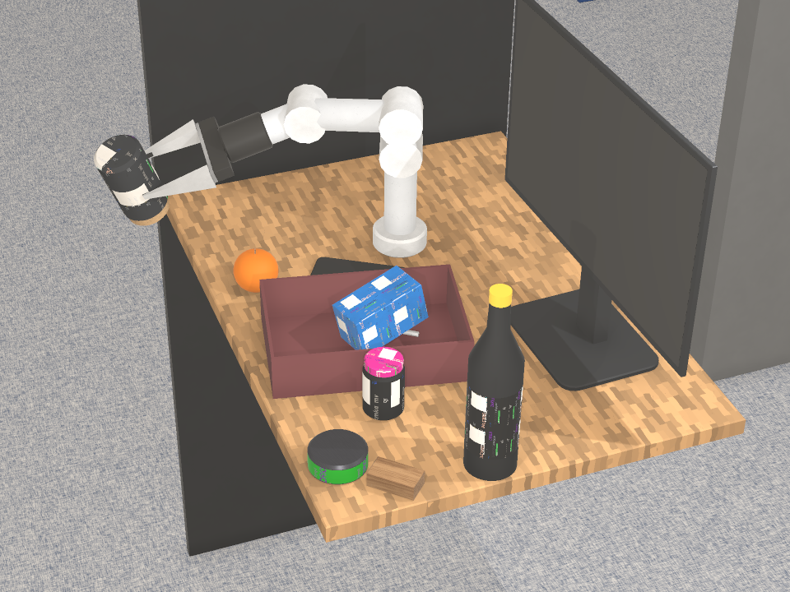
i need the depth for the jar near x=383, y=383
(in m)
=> 2.30 m.
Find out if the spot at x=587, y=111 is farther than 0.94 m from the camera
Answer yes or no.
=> Yes.
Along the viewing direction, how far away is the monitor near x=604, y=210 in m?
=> 2.33 m.
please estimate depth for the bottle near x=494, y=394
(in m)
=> 2.16 m.
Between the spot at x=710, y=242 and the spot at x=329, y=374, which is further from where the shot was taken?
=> The spot at x=710, y=242.
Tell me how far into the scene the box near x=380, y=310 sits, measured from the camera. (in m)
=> 2.42 m.
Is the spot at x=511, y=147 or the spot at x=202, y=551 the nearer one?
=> The spot at x=511, y=147.
